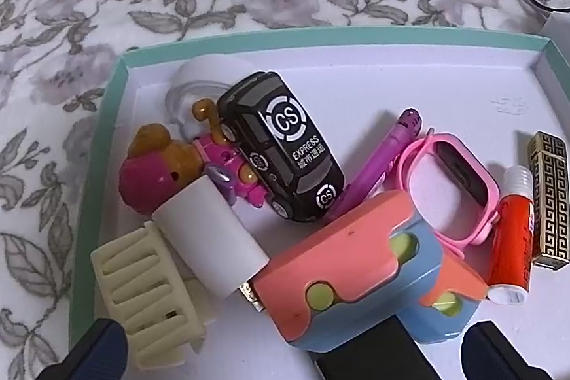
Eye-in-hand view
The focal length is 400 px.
<question>If rows were numbered upward starting from the bottom edge, which of the black toy car or the white cylinder @ (197, 223) would be in a higher-numbered row? Answer in JSON.</question>
<answer>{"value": "the black toy car"}</answer>
<question>Which side of centre, right or left, is the only one the white cylinder @ (197, 223) is present in? Answer in JSON.</question>
<answer>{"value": "left"}</answer>
